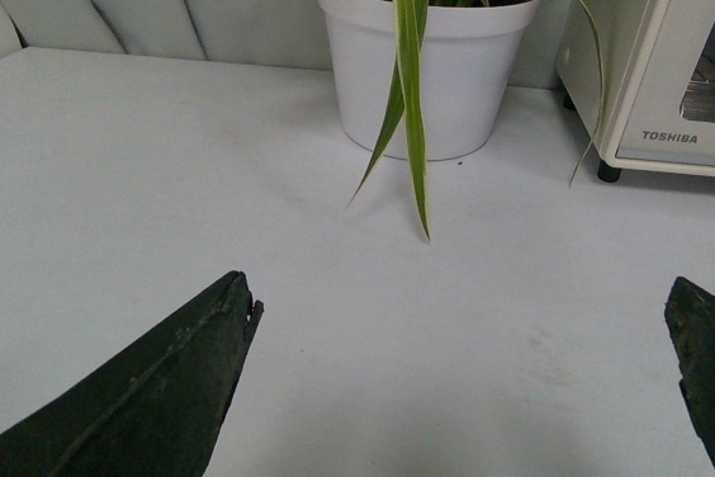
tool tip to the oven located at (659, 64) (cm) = 29.4
